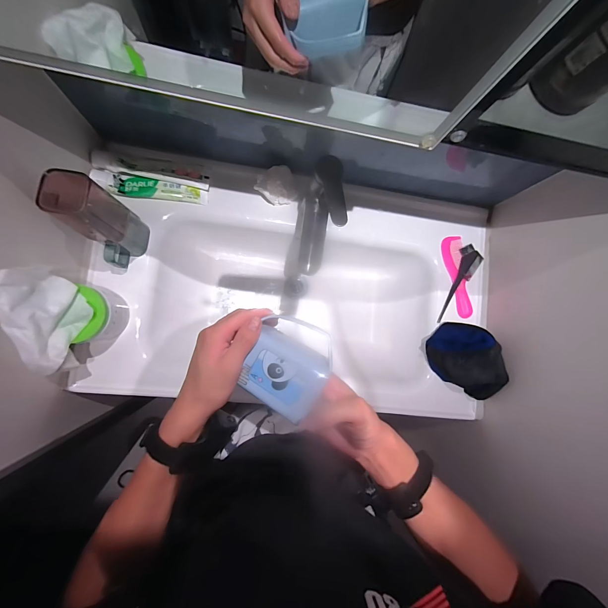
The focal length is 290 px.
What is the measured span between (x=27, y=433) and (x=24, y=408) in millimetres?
44

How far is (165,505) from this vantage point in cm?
31.7

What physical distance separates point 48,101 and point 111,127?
92mm

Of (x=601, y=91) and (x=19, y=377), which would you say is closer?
(x=601, y=91)

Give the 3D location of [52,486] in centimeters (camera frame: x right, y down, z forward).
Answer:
(-43.1, 31.3, 50.1)

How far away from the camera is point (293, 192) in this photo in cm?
58.7

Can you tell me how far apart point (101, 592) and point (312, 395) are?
0.28 metres

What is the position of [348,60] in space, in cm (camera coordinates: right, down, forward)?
(8.7, -47.8, 57.5)

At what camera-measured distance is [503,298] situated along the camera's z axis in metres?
0.60

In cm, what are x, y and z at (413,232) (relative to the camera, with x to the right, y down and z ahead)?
(24.6, -16.0, 65.9)

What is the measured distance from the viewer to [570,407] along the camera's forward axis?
48.4 centimetres

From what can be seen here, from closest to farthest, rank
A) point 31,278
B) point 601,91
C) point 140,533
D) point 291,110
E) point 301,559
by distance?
point 601,91, point 140,533, point 301,559, point 31,278, point 291,110

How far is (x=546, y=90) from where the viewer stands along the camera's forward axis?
27.7 cm

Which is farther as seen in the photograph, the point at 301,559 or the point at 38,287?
the point at 38,287

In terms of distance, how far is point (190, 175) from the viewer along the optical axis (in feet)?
1.82

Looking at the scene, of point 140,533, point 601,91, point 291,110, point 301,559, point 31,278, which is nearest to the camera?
point 601,91

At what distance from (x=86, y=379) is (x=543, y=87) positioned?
0.74 m

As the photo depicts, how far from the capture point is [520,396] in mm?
554

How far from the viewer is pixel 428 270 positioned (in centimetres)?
65.7

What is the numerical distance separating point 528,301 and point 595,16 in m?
0.43

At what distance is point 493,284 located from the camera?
0.63 m

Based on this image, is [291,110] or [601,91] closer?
[601,91]

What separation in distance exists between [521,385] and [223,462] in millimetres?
551
